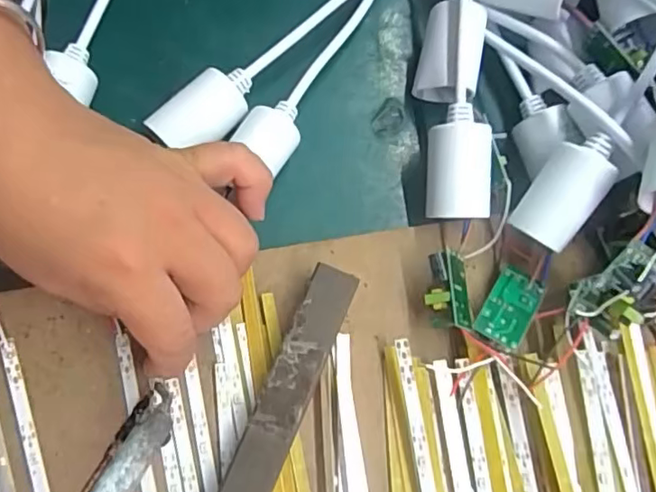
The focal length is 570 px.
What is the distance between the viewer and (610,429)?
0.816 feet

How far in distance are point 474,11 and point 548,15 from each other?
0.117 ft

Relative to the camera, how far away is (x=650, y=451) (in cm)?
24.8

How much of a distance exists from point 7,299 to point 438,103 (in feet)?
0.759

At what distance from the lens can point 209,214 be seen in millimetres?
219

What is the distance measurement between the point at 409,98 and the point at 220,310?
15.3cm

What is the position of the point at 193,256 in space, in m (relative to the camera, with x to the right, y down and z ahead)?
(-0.051, 0.004, 0.211)

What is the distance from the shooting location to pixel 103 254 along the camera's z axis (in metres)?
0.187

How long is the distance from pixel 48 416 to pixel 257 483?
96mm

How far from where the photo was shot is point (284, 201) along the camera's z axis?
11.11 inches

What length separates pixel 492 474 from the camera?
24.7 centimetres

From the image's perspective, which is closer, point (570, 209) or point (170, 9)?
point (570, 209)

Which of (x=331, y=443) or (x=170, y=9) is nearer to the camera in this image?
(x=331, y=443)

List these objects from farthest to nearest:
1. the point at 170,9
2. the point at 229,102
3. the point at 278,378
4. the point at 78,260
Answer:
the point at 170,9 > the point at 229,102 > the point at 278,378 > the point at 78,260

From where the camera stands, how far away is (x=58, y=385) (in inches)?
9.43

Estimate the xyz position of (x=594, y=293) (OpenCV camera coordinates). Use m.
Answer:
(0.107, 0.020, 0.241)

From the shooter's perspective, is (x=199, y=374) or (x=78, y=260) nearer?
(x=78, y=260)

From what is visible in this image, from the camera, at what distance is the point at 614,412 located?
0.252 meters

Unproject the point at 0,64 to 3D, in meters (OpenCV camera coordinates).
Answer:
(-0.117, -0.065, 0.194)

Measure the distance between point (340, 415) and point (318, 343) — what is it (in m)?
0.038

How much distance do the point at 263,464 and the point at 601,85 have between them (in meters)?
0.218

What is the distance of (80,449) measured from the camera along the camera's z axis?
0.234m

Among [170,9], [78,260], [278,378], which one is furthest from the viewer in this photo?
[170,9]
